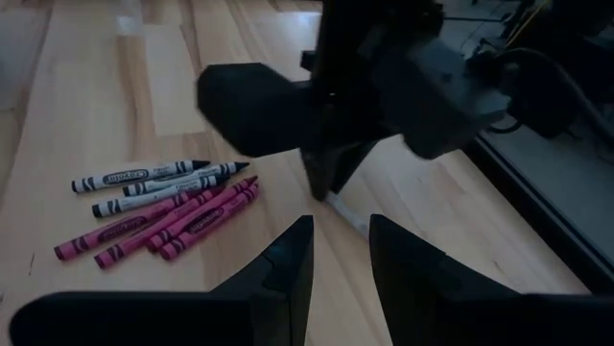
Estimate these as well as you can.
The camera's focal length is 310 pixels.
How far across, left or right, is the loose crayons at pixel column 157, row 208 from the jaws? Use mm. 115 mm to the left
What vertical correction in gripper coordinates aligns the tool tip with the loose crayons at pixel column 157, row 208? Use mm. 41 mm down
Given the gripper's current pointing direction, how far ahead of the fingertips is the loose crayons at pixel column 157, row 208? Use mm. approx. 95 mm
